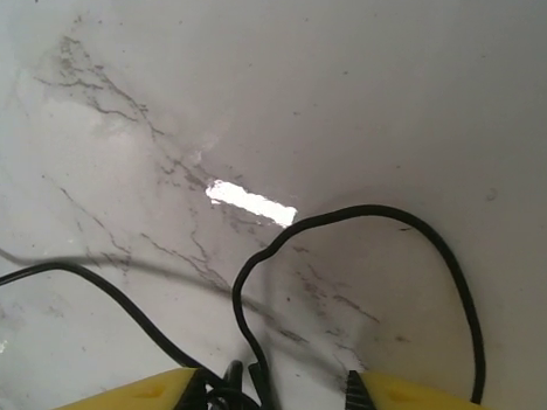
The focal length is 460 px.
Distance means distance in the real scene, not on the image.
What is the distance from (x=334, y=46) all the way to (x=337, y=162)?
0.02 m

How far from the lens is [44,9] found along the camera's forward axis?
0.339ft

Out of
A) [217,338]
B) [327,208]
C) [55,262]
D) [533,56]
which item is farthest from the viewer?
[55,262]

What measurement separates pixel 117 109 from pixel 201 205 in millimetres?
29

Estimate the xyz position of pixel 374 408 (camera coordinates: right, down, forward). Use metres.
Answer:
(0.016, 0.032, 0.072)

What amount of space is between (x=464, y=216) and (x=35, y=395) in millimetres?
168

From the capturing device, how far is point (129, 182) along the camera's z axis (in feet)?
0.36

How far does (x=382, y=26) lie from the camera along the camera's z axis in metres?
0.07

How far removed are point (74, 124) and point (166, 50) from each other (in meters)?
0.04

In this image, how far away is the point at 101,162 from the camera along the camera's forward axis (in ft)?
0.36

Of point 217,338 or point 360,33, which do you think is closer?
point 360,33

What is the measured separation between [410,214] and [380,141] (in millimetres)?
14

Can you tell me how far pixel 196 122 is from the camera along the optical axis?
94 millimetres

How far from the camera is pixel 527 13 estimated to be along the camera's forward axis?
6.2 cm

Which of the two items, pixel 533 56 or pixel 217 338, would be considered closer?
pixel 533 56

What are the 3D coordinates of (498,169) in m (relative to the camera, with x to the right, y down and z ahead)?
(0.035, -0.005, 0.071)

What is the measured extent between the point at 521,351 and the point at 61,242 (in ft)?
0.38

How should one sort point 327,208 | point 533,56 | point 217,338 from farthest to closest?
1. point 217,338
2. point 327,208
3. point 533,56

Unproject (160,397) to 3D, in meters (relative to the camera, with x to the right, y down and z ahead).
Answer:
(-0.019, 0.032, 0.076)

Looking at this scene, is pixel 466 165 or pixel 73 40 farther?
pixel 73 40

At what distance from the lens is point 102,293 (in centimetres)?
12.9

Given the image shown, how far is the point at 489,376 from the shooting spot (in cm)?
8.2

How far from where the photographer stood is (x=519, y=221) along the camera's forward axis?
71mm
